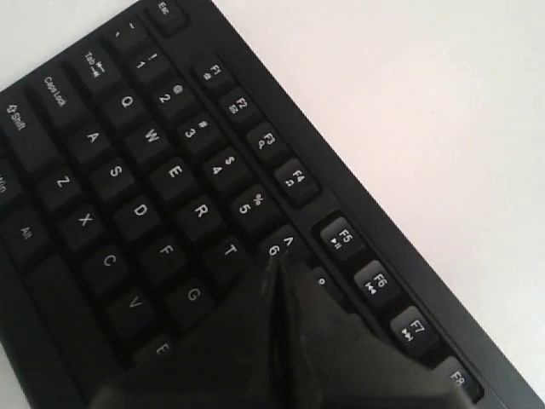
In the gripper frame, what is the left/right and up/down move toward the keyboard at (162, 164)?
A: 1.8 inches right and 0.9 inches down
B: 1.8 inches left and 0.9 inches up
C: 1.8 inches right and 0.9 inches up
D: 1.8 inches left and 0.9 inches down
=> B
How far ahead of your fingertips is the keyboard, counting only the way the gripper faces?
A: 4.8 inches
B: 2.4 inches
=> B
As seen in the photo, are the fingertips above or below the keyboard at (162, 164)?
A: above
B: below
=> B
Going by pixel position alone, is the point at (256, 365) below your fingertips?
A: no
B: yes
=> B
